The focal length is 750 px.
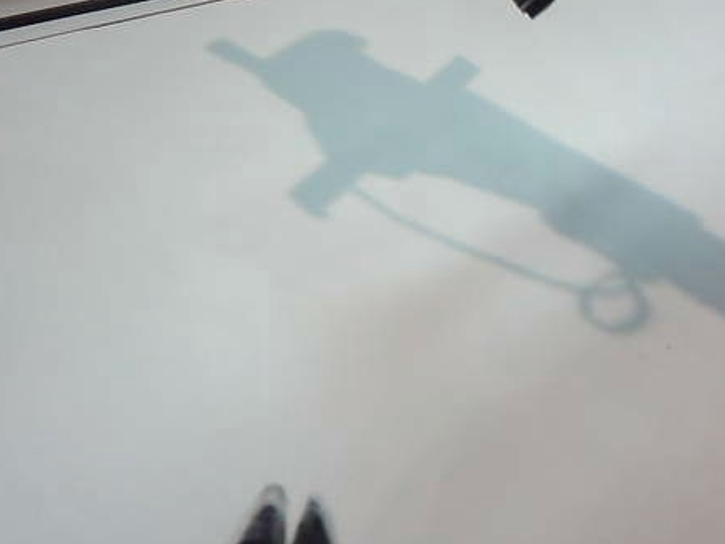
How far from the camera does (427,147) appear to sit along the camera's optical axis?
407 mm

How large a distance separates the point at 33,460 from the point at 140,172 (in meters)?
0.152

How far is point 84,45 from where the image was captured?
420 mm

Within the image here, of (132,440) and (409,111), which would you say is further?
(409,111)

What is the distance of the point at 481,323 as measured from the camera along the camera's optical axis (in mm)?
324

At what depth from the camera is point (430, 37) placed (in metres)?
0.490

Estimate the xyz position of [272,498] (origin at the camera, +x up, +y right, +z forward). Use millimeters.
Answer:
(-76, -30, 255)

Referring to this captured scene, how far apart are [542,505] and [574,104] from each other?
276 mm

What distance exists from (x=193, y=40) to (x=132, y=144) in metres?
0.104

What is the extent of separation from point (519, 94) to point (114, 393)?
30.5 cm

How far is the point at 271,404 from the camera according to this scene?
280 mm

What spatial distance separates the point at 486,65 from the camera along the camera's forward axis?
18.82 inches

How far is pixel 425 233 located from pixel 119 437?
0.168 m

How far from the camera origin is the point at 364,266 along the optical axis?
33.7cm

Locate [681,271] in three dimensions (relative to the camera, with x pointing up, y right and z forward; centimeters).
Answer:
(0.1, 15.6, 36.9)

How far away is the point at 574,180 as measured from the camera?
407 millimetres

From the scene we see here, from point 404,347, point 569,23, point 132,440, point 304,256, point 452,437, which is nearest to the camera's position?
point 132,440

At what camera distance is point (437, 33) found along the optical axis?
0.495m

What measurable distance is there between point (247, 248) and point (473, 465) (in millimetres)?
135

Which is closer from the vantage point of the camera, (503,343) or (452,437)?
(452,437)

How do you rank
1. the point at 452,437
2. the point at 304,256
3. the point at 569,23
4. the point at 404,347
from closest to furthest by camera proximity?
the point at 452,437 < the point at 404,347 < the point at 304,256 < the point at 569,23

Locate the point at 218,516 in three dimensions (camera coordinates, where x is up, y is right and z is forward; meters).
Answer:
(-0.079, -0.047, 0.248)

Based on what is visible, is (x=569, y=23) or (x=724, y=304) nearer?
(x=724, y=304)
